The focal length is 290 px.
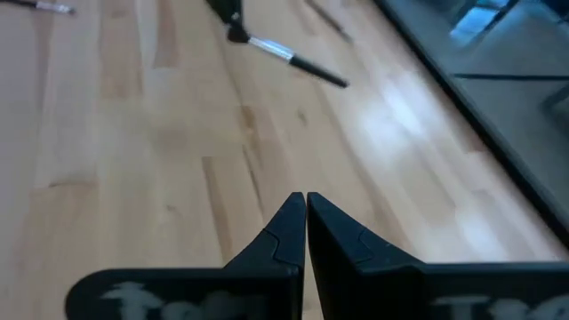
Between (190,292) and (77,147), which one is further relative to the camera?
(77,147)

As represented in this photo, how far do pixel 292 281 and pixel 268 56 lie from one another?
39.6 centimetres

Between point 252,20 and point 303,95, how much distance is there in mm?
161

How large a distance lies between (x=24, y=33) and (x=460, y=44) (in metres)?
3.185

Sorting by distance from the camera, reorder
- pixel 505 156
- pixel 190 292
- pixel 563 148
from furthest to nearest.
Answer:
pixel 563 148, pixel 505 156, pixel 190 292

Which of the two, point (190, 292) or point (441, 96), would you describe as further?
point (441, 96)

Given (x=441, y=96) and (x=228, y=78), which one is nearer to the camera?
(x=228, y=78)

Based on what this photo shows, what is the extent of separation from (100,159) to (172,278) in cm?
26.3

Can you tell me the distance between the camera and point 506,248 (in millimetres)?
328

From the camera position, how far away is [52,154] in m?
0.243

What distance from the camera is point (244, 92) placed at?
347 mm

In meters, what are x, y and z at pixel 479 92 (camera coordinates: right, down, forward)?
(1.551, -0.517, 2.264)

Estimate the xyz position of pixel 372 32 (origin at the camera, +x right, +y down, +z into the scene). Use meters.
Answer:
(0.162, -0.227, 0.523)

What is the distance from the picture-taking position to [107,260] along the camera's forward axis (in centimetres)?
21.1

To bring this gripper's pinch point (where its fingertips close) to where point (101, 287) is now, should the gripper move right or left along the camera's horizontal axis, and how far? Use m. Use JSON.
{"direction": "left", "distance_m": 0.032}

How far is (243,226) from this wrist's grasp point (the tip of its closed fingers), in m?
0.159

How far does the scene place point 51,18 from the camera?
326 millimetres

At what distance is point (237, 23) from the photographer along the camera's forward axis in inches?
11.03

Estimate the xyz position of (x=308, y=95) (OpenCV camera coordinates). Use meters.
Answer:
(0.034, -0.081, 0.379)

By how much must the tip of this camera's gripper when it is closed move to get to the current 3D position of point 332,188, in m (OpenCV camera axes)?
(0.042, 0.014, 0.196)

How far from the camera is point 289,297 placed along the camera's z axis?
0.035m

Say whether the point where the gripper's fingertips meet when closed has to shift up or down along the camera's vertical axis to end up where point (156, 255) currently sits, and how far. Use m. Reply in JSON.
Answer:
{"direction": "down", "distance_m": 0.057}

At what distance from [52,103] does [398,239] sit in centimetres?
36.0

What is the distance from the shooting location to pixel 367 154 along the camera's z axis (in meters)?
0.349

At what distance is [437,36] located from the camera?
2593 mm

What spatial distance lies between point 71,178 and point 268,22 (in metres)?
0.343

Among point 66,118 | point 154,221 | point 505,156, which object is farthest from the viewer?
point 505,156
